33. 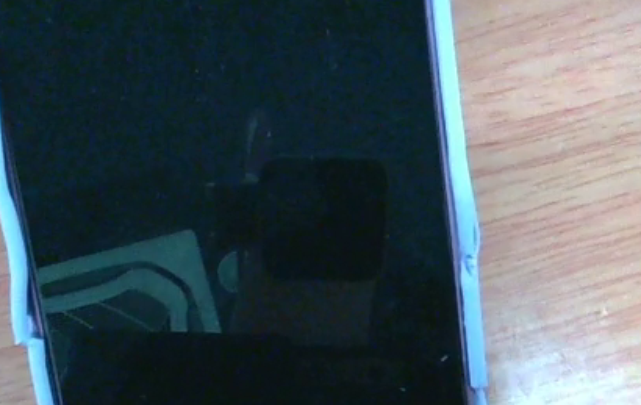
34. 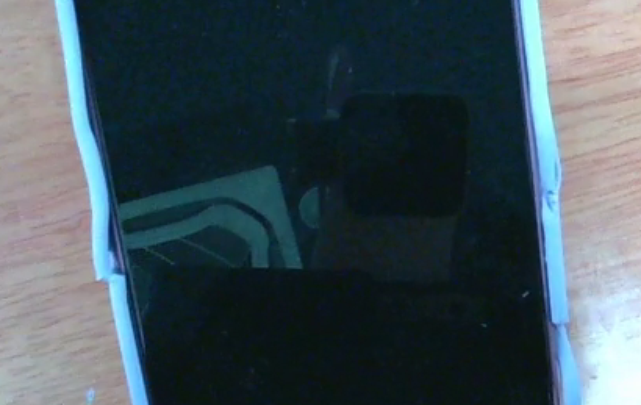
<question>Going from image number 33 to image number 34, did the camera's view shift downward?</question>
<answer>Yes.</answer>
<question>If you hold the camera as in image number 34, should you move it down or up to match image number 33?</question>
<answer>Up.</answer>
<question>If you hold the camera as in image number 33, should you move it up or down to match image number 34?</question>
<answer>Down.</answer>
